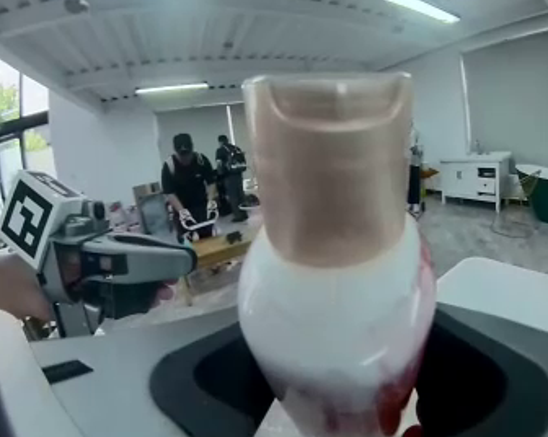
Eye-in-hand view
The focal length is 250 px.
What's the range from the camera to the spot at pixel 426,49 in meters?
Around 2.99 meters.
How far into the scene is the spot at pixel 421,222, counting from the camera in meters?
The camera is 2.94 meters from the spot at pixel 421,222.
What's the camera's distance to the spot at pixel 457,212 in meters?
Its depth is about 2.89 meters.
